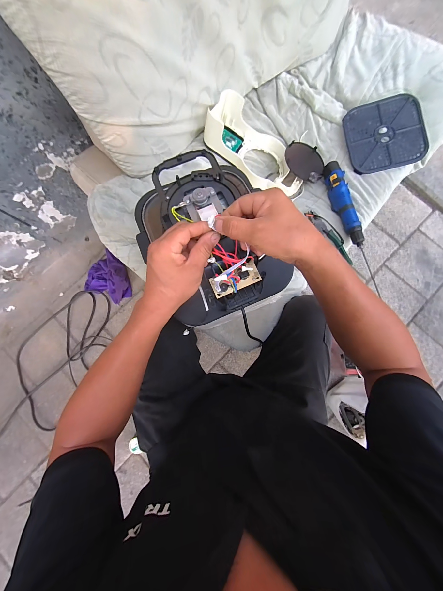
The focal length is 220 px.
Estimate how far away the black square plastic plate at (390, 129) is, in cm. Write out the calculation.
Edge pixels: (345, 145), (425, 125)
Real span ≈ 24.7 cm
Apparent span = √((425 − 345)² + (145 − 125)²) = 82 px
Depth = focal length × real span ÷ apparent span = 220 × 24.7 ÷ 82 = 66.3 cm
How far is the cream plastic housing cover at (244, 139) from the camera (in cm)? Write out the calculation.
Edge pixels: (214, 105), (293, 198)
Real span ≈ 36.3 cm
Apparent span = √((293 − 214)² + (198 − 105)²) = 122 px
Depth = focal length × real span ÷ apparent span = 220 × 36.3 ÷ 122 = 65.5 cm
